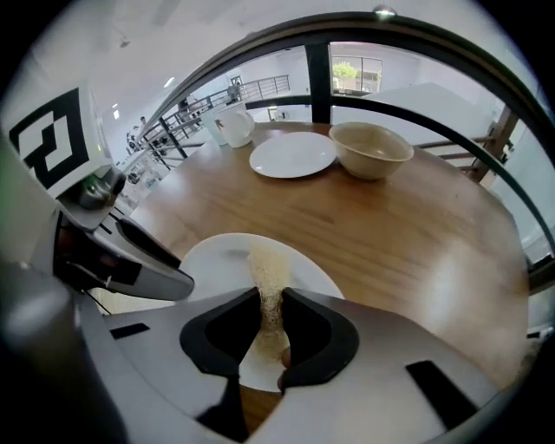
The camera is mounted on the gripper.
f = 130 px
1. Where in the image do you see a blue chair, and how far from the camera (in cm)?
I can't answer that: there isn't a blue chair in the photo.
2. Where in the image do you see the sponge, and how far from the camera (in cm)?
(267, 264), 9.0 cm
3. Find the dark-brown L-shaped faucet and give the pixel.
I don't see any dark-brown L-shaped faucet in this image.
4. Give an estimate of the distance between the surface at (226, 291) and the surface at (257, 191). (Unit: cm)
Estimated: 13.8 cm.
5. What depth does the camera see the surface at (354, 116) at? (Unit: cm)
It's about 29.4 cm away.
